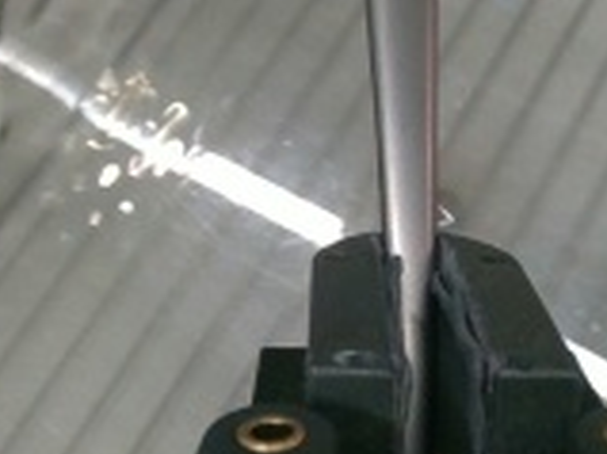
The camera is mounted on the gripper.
From the point at (597, 93), how far is the point at (17, 272), in millimeters? Answer in a sentence.
Answer:
In the real scene, the point at (597, 93) and the point at (17, 272) are separated by 120 millimetres, point to point.
What's the 3D distance the point at (536, 20) to the point at (479, 234), in millimeters? Answer in a sentence.
Answer:
The direct distance between the point at (536, 20) and the point at (479, 234) works out to 50 millimetres.
depth from camera for the point at (559, 36)
[millimeters] Answer in a sentence.
Answer:
The depth of the point at (559, 36) is 173 millimetres.
Guess how far the point at (17, 272) is from the lens. [millimeters] Answer in a sentence.
Answer:
From the lens, the point at (17, 272) is about 160 millimetres away.
Taking 350 millimetres as the threshold, is the point at (280, 36) beyond it from the camera?
Answer:
no
How far is the point at (265, 55) from where the picture was taken, in millimeters? Answer in a sentence.
Answer:
The camera is separated from the point at (265, 55) by 173 millimetres.
In this picture, how far from the camera is the point at (536, 20), in millimeters? Answer in a sentence.
Answer:
The camera's distance to the point at (536, 20) comes out to 174 millimetres.
Please give distance of the point at (559, 36) from the point at (265, 55). [millimeters] Reply in plain English.
Answer:
Straight-line distance, the point at (559, 36) to the point at (265, 55): 61 millimetres.
